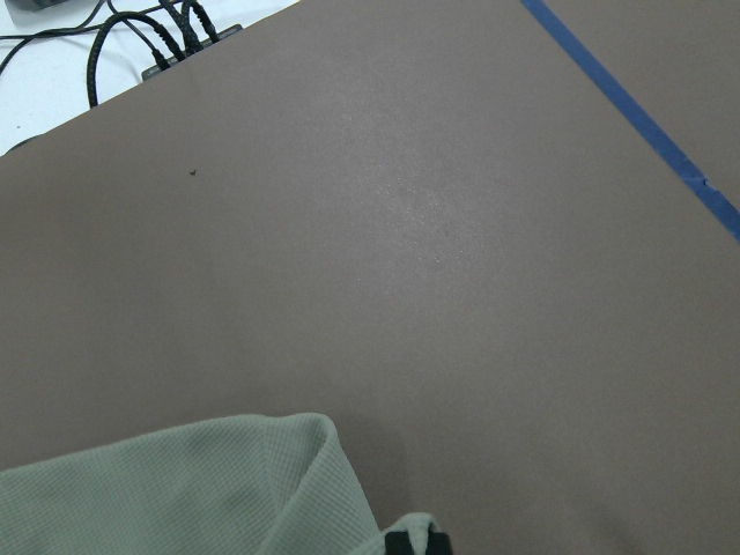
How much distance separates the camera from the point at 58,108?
471 millimetres

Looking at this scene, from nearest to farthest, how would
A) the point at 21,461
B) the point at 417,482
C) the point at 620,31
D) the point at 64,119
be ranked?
the point at 417,482 → the point at 21,461 → the point at 620,31 → the point at 64,119

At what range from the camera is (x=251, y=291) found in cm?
26.6

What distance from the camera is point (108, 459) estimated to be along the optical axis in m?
0.243

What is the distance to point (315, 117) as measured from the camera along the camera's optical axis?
0.984 ft

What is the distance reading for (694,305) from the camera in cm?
23.4

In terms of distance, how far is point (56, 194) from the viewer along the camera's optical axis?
1.001 feet

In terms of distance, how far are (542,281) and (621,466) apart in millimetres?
84

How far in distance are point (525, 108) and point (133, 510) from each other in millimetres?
271

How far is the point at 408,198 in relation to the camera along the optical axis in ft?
0.896

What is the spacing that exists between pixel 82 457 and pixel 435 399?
0.537 ft

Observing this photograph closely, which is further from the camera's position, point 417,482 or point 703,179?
point 703,179

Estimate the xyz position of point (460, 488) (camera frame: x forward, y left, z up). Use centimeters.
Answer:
(22.0, -3.7, -8.8)

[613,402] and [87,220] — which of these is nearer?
[613,402]

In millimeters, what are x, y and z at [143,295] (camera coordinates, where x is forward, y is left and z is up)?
(274, 117, -10)

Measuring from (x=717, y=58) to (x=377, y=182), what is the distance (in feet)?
0.618

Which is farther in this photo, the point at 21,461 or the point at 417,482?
the point at 21,461

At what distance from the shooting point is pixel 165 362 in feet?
0.848

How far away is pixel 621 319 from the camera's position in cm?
23.6

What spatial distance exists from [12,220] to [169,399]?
15.0cm

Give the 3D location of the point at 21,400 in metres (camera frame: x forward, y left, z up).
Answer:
(0.261, 0.172, -0.061)

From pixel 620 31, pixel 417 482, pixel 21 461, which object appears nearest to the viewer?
pixel 417 482

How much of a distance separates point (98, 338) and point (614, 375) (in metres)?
0.244
